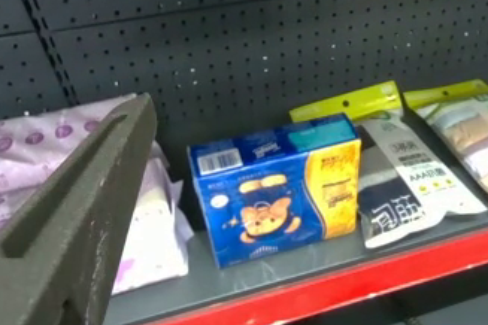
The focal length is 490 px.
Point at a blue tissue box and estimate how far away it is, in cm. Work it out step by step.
Location: (275, 187)
Edge pixels: (202, 208), (357, 170)
Size in pixels = sqrt((357 - 202)^2 + (208 - 170)^2) = 160 px
True size ≈ 15.6 cm
Depth = focal length * true size / size in pixels = 490 * 15.6 / 160 = 47.8 cm
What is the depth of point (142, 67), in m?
0.619
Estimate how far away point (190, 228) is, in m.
0.541
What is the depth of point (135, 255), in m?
0.477
